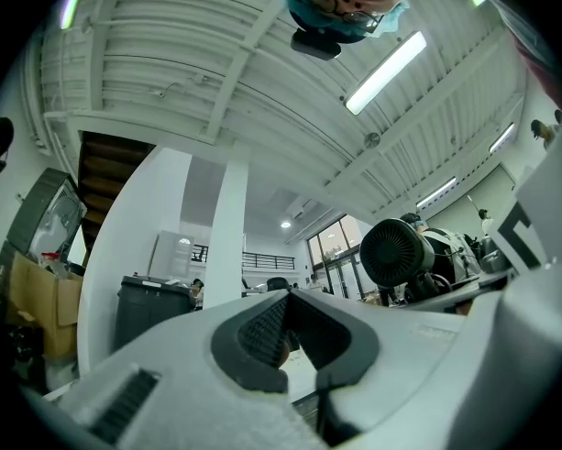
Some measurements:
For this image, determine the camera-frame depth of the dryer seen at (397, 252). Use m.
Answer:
0.1 m
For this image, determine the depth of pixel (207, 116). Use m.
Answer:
1.2 m
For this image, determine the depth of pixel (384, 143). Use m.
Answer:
1.5 m
